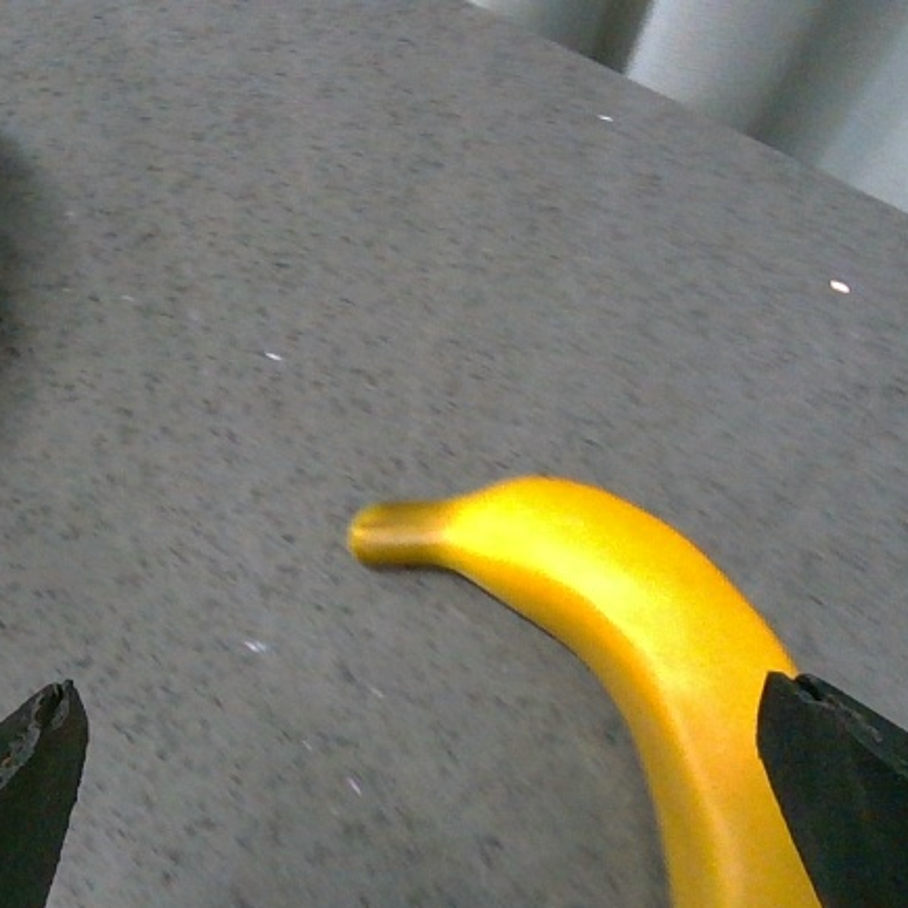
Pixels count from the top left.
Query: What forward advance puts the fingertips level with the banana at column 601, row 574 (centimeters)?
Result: Roughly 8.8 cm.
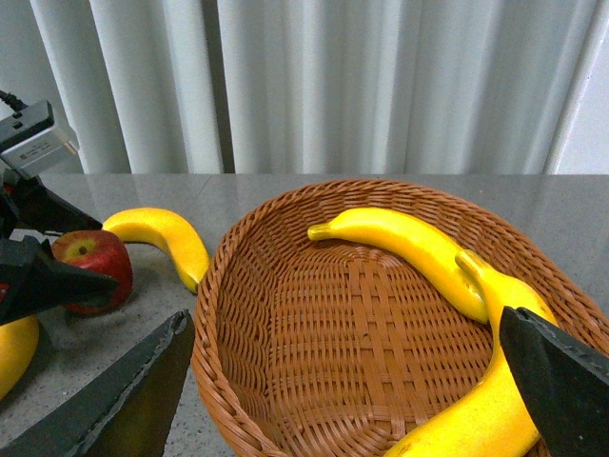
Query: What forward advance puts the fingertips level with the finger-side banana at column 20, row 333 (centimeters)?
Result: Roughly 12.2 cm.
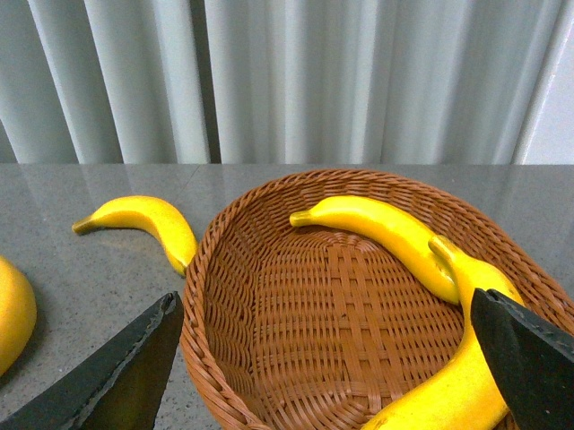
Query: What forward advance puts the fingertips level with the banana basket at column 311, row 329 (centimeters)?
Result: Roughly 12.6 cm.
